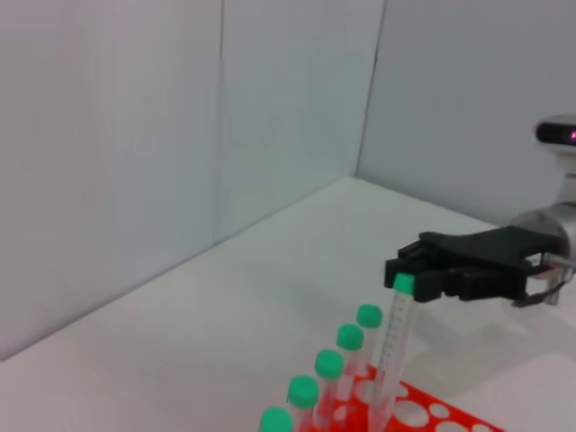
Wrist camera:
Please report the distance between the lens and the point at (144, 38). [centimeters] Return JSON.
=> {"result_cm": 51.3}
Which is nearest the camera out of the point at (125, 27) and the point at (537, 325)? Return JSON.
=> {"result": "point at (125, 27)"}
Estimate how far from the lens the point at (154, 188) is. [centimeters] Return JSON.
=> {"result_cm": 60.3}
